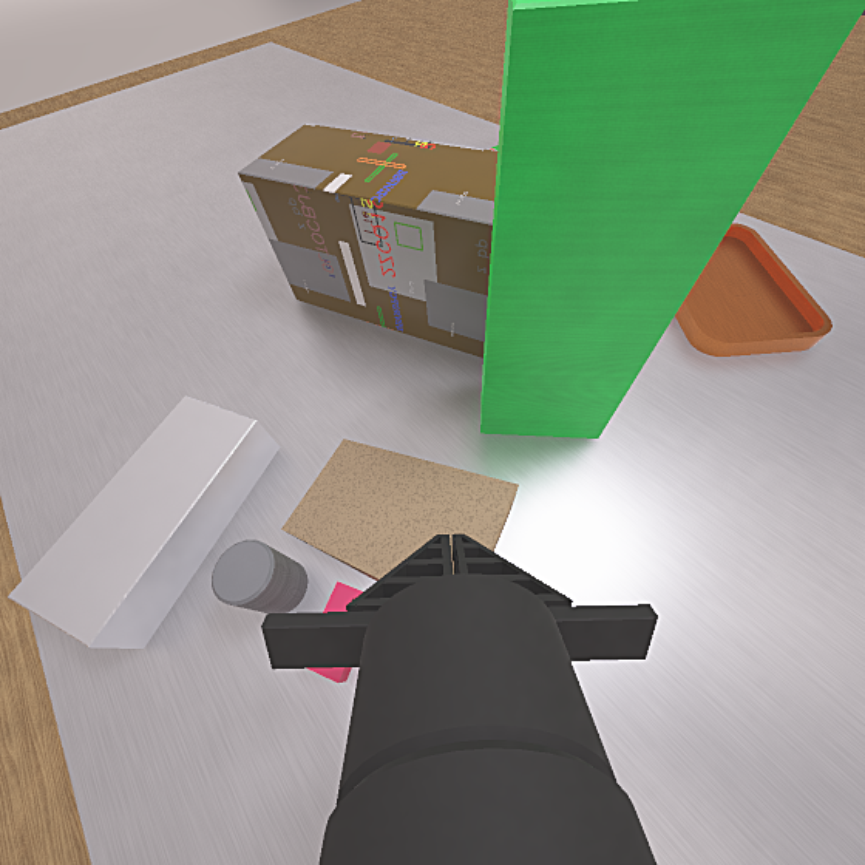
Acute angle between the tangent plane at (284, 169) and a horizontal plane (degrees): 0
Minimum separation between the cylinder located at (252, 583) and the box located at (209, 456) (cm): 4
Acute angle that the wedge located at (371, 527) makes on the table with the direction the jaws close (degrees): 28
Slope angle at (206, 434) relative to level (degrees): 0
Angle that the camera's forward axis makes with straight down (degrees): 31
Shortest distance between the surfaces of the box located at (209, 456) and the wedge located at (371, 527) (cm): 3
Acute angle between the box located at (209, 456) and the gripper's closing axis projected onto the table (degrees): 67
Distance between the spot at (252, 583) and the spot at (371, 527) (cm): 7
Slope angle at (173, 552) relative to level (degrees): 90
